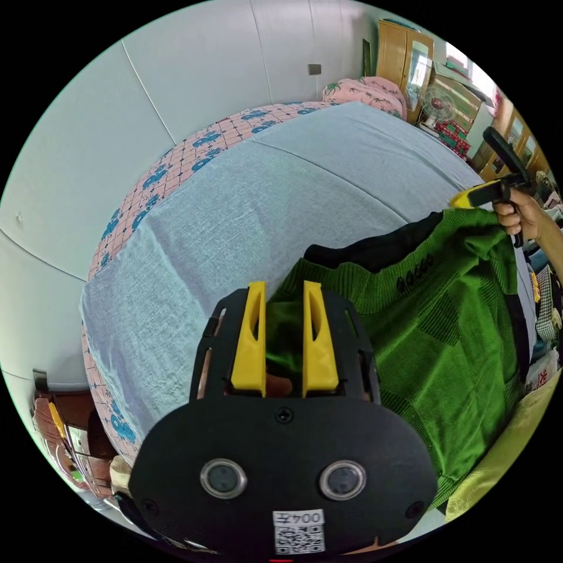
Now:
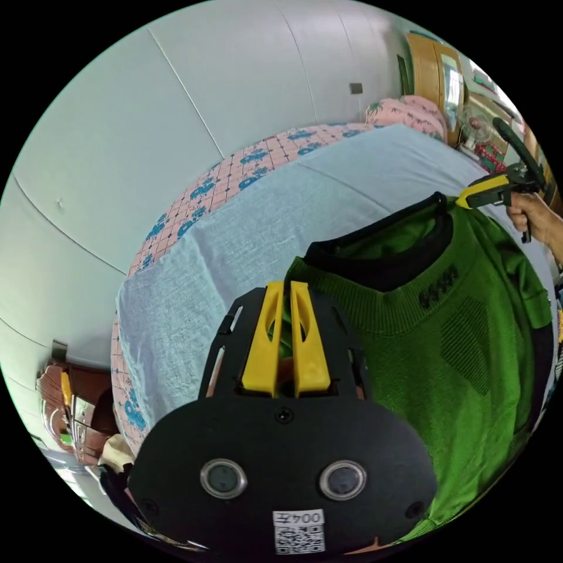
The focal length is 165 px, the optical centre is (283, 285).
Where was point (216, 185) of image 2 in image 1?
[169, 171]
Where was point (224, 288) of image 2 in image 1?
[185, 272]
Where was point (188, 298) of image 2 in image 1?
[149, 289]
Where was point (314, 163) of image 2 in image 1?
[269, 139]
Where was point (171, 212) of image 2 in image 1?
[124, 206]
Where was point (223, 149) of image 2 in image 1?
[175, 135]
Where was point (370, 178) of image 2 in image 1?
[325, 151]
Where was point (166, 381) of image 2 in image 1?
[143, 382]
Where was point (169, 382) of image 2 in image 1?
[146, 383]
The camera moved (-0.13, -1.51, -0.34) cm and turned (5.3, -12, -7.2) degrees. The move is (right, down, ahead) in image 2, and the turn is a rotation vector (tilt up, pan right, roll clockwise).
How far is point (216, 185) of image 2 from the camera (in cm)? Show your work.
Match in image 1: (169, 171)
Lens distortion: too large to triangulate
Depth by eye ≈ 35.4 cm
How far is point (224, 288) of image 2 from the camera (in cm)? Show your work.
Match in image 1: (185, 272)
Lens distortion: too large to triangulate
Depth by eye ≈ 21.2 cm
